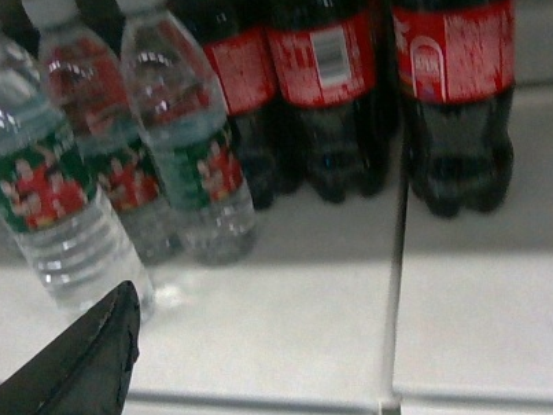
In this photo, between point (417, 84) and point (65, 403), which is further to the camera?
point (417, 84)

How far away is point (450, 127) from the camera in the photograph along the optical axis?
14.42 inches

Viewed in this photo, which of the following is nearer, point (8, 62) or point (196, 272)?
point (8, 62)

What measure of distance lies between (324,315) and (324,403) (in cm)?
6.6

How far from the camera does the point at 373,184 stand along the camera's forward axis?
454 millimetres

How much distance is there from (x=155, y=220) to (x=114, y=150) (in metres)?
0.07

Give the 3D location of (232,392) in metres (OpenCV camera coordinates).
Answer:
(-0.027, 0.115, 0.352)

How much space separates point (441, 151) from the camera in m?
0.38

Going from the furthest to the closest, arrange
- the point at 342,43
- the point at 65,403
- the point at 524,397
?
1. the point at 342,43
2. the point at 524,397
3. the point at 65,403

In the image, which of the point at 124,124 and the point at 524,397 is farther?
the point at 124,124

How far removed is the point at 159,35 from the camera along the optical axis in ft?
1.15

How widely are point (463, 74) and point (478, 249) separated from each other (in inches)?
4.92

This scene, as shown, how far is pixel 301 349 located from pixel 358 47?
213 mm

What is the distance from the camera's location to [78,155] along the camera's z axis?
1.125 ft

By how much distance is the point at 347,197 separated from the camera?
476 millimetres

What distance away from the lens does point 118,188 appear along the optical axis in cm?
41.4

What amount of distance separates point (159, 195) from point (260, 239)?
3.52 inches

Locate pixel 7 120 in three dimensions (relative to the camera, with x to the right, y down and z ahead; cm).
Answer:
(-14.9, -4.9, 31.2)

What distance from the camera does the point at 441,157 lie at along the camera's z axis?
38.6 cm

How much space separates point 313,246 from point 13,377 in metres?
0.36

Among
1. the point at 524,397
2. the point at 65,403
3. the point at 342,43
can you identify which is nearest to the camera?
the point at 65,403

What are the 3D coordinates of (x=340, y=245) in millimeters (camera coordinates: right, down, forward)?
(51, 30, 432)

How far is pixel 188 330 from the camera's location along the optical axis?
400 mm
